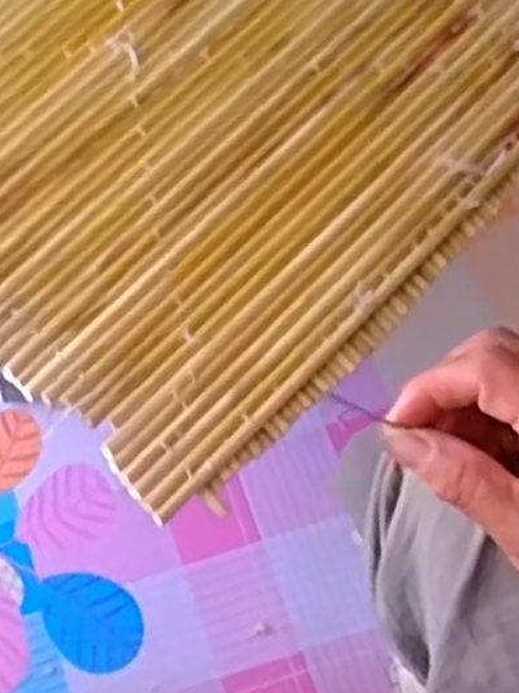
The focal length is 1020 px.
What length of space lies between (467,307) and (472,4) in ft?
1.222

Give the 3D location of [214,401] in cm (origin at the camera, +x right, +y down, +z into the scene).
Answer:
(-2.6, 3.2, 57.9)

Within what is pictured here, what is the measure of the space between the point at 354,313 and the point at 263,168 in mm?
110

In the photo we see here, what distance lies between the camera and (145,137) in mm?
642

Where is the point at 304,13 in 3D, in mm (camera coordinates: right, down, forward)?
(27, -214, 688)

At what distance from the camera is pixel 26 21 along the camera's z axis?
661 mm

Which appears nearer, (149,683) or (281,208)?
(281,208)

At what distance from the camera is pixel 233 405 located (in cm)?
58.0

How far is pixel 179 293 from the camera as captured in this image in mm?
602

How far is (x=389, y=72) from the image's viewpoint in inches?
26.75

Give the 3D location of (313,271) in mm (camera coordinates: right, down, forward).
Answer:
(31, -44, 622)

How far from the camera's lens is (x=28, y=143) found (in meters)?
0.636

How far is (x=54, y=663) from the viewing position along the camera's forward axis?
2.493ft

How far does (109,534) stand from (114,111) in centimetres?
33.9

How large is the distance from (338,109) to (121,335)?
0.208m

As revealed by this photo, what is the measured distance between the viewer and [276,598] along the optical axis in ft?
2.603

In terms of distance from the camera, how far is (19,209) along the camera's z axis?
619 mm

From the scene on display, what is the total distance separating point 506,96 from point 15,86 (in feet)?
1.023

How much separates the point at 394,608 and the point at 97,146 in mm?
333
